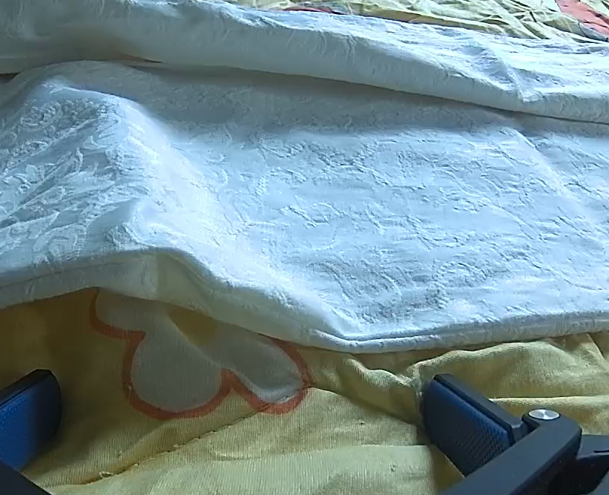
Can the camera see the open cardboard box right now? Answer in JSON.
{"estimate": false}
